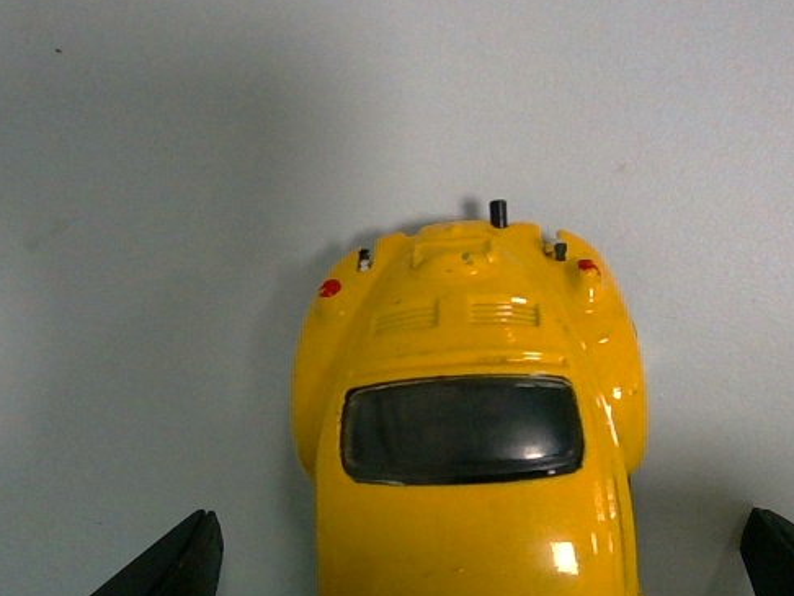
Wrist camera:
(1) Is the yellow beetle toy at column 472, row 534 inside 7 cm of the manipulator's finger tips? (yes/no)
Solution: Yes.
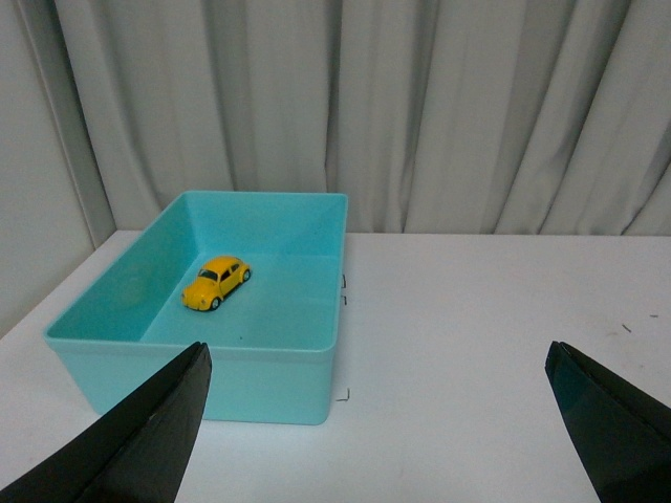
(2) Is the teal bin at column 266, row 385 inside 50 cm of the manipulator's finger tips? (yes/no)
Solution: Yes.
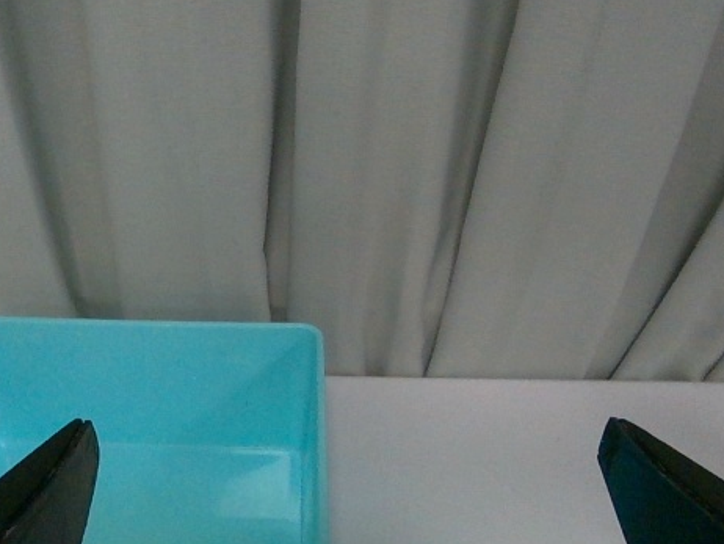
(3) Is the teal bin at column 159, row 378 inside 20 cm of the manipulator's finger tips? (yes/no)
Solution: No.
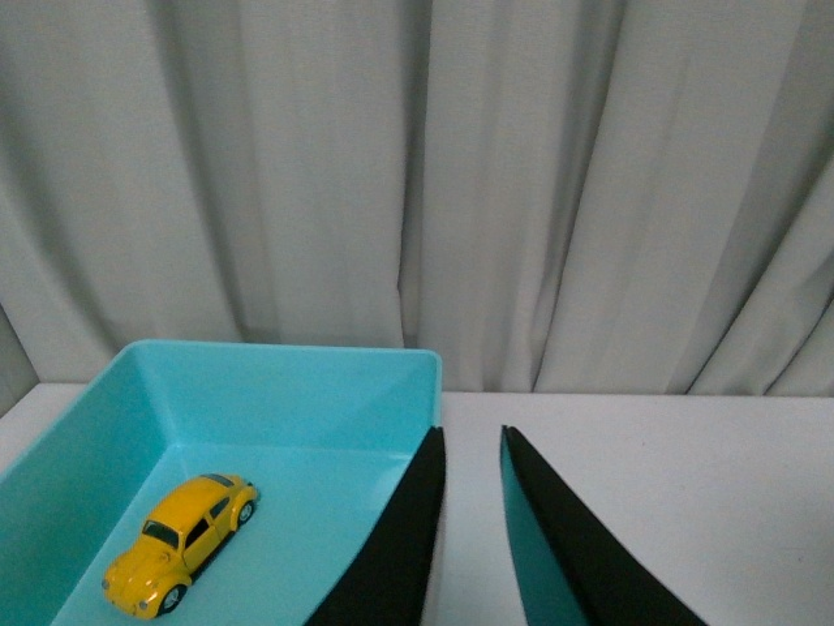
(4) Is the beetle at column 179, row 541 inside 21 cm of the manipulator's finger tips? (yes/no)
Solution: No.
